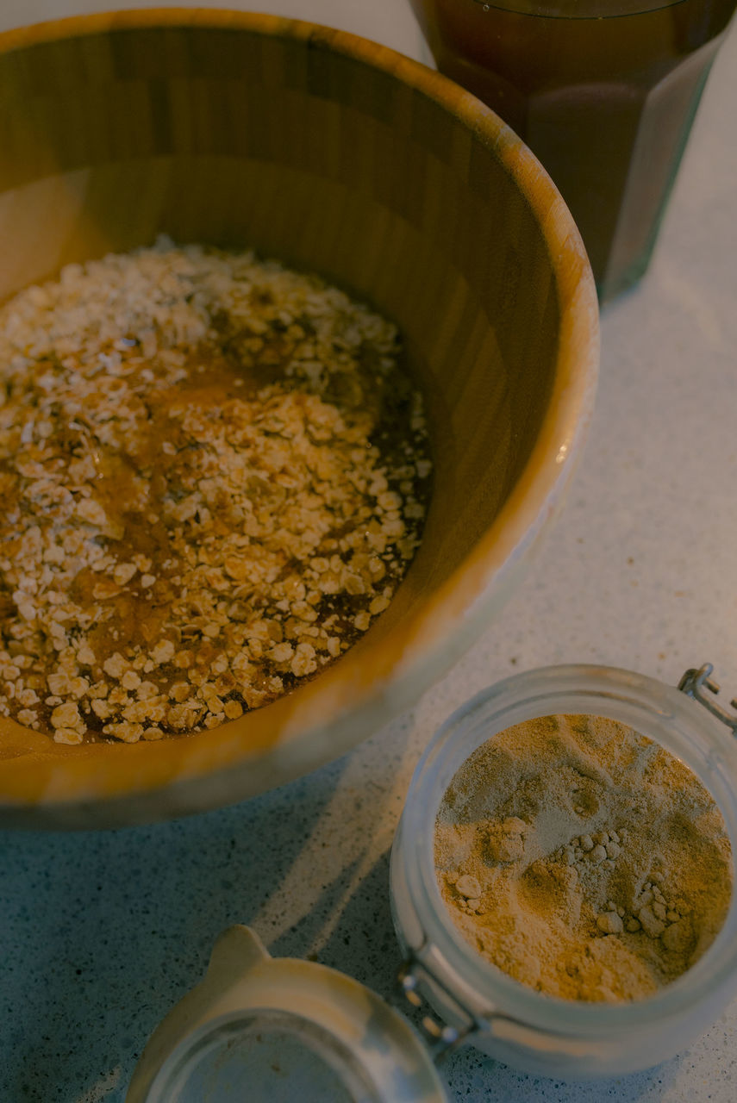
- range to the metal clasp on jar at (x=434, y=1025): 13.4 inches
